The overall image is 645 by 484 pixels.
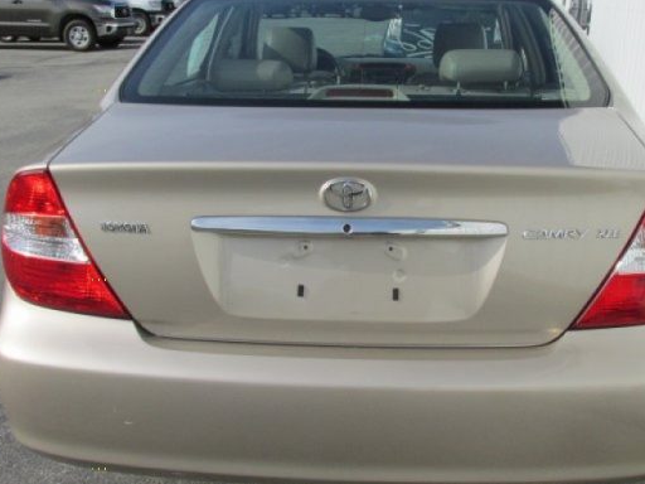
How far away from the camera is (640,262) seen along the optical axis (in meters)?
1.97

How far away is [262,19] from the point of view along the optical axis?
3.22m

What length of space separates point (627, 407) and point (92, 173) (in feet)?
4.56

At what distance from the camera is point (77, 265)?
2072mm

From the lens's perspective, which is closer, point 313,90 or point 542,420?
point 542,420

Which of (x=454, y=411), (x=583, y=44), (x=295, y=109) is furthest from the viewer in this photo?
(x=583, y=44)

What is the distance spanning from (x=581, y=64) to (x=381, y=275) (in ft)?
4.49

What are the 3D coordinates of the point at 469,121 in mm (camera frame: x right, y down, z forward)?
(409, -335, 2303)

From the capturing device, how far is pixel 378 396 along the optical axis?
1.94 m

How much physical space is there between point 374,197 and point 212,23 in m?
1.57

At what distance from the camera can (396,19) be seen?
3.21 metres

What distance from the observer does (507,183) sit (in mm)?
1925

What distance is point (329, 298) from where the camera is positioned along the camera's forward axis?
6.48ft

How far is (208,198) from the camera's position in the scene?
1.97 meters

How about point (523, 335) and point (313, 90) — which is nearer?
point (523, 335)

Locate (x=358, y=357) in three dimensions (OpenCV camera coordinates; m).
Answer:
(0.09, 0.27, 1.99)

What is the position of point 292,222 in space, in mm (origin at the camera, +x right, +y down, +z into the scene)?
(-69, -46, 1938)

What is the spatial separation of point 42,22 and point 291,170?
20685mm

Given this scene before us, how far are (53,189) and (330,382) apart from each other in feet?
2.71

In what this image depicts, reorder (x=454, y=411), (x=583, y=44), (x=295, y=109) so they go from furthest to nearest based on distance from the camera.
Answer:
(x=583, y=44) > (x=295, y=109) > (x=454, y=411)

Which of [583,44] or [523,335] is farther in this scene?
[583,44]

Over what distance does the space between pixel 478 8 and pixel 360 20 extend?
459 millimetres

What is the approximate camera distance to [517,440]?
1.95m
